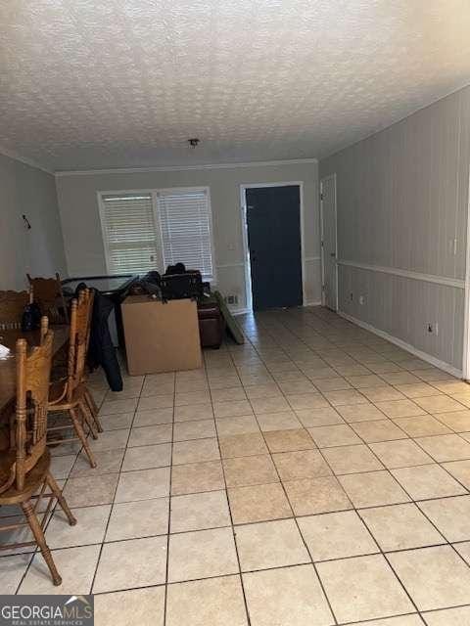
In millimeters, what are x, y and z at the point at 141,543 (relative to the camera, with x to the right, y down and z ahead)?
(-428, 1056, 1915)

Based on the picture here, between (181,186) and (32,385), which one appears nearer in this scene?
(32,385)

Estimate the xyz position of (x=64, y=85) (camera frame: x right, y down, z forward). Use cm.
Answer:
(-113, -151, 276)

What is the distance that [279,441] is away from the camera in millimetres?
2736

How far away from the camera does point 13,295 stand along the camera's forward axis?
3396 mm

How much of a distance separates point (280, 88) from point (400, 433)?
101 inches

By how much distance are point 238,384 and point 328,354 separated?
121cm

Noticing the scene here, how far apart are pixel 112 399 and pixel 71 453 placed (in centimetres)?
89

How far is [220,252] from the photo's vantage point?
22.3 feet

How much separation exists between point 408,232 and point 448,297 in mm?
903

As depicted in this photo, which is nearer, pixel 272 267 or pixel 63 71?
pixel 63 71

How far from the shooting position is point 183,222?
666 centimetres

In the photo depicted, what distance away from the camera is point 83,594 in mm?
1662

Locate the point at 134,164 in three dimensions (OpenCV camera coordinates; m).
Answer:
(-1.44, -2.13, 6.01)

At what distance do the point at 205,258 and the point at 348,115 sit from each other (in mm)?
3372

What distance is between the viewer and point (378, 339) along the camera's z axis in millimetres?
4879

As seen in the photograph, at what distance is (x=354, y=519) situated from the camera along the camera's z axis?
77.7 inches

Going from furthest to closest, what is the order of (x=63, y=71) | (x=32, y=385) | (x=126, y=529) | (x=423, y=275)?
(x=423, y=275) → (x=63, y=71) → (x=126, y=529) → (x=32, y=385)

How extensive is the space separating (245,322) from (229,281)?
929 millimetres

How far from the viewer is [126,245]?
6.62 metres

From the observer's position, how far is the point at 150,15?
1946 mm

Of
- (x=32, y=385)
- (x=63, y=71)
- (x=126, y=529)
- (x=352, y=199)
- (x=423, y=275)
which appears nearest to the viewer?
(x=32, y=385)
